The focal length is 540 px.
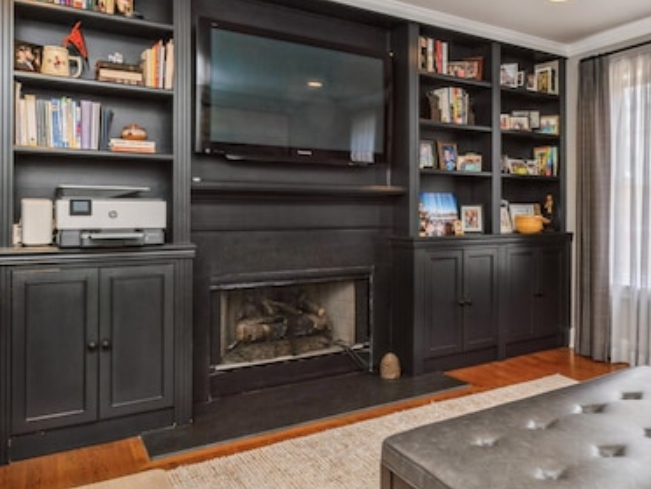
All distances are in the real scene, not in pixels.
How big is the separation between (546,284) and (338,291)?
171 centimetres

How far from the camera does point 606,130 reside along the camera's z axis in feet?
12.5

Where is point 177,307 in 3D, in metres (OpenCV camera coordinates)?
(-0.73, 0.31, 2.96)

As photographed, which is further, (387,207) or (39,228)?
(387,207)

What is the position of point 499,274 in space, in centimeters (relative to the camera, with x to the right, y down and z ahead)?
(132, 22, 395)

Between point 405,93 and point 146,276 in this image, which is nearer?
point 146,276

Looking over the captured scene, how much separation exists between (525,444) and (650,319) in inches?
110

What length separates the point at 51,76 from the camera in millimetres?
2756

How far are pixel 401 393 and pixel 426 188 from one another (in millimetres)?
1533

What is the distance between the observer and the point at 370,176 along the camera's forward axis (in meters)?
3.79

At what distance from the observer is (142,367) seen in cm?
291

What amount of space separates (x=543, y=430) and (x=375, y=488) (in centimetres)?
90

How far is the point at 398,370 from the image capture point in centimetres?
363

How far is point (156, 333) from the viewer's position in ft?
9.59

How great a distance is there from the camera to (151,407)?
2.95 m

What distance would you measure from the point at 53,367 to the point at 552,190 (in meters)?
3.70

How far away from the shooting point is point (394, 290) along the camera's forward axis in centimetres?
381

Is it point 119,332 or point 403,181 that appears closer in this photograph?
point 119,332

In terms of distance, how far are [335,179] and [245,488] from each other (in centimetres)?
200

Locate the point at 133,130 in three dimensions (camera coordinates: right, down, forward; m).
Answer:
(-0.96, -0.59, 2.95)

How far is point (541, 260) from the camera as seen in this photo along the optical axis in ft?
13.6
